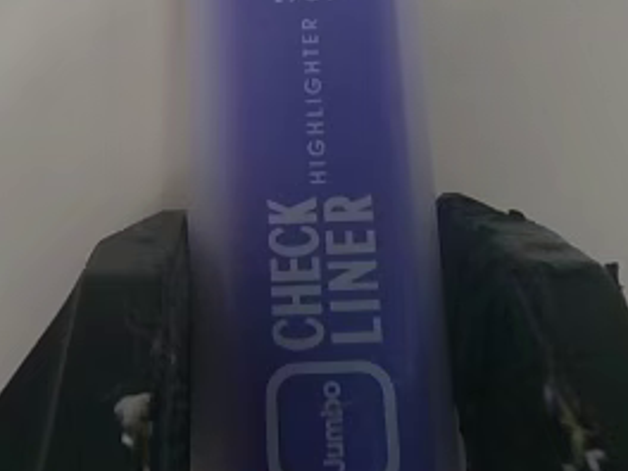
- estimated depth of the barrel near (315, 110): 9 cm.
- estimated depth of pixel (143, 48): 11 cm.
- estimated depth of pixel (210, 193): 9 cm.
- estimated depth of pixel (529, 15): 12 cm.
- estimated depth of pixel (460, 298): 9 cm.
- estimated depth of pixel (51, 170): 11 cm.
- pixel (24, 55) distance from lens: 11 cm.
